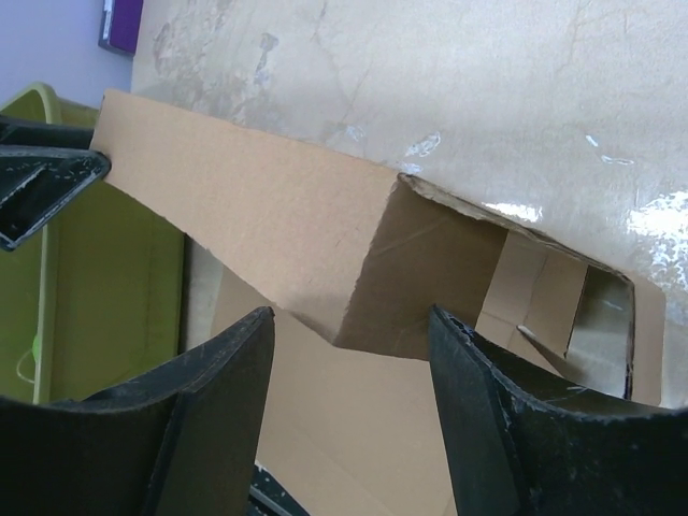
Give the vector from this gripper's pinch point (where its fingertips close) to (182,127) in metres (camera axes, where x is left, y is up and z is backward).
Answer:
(0.087, 0.089, -0.068)

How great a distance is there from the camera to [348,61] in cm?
38.0

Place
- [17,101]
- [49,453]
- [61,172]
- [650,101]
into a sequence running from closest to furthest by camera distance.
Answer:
[49,453] < [650,101] < [61,172] < [17,101]

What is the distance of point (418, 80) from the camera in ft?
1.092

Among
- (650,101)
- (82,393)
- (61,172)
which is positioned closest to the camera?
(650,101)

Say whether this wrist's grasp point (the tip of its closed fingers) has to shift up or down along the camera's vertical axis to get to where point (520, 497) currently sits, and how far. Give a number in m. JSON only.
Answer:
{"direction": "down", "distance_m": 0.021}

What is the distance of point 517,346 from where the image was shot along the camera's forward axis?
0.909ft

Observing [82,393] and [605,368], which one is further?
[82,393]

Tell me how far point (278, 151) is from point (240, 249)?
0.042 m

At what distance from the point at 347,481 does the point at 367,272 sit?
0.986 ft

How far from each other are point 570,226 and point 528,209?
0.028m

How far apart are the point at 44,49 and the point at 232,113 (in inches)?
14.63

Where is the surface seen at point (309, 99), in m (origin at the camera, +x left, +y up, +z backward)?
(0.043, 0.162, -0.413)

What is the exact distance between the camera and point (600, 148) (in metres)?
0.251

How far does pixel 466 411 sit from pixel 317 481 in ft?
1.126

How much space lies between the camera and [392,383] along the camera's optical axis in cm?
33.9

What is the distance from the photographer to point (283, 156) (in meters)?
0.160

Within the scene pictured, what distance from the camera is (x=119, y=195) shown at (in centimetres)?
44.7

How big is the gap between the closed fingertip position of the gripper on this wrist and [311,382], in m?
0.268

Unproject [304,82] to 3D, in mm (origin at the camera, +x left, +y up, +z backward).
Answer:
(47, 180, -417)

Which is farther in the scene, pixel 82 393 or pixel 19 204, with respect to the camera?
pixel 82 393

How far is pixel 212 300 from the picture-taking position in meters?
0.508

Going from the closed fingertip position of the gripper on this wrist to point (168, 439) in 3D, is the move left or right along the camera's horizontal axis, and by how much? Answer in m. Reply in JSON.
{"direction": "left", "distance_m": 0.027}

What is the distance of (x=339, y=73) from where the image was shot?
1.272ft

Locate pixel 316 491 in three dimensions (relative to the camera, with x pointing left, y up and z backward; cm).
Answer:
(3.4, -21.1, -39.1)

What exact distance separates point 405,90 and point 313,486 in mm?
361

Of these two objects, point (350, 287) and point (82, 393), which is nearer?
point (350, 287)
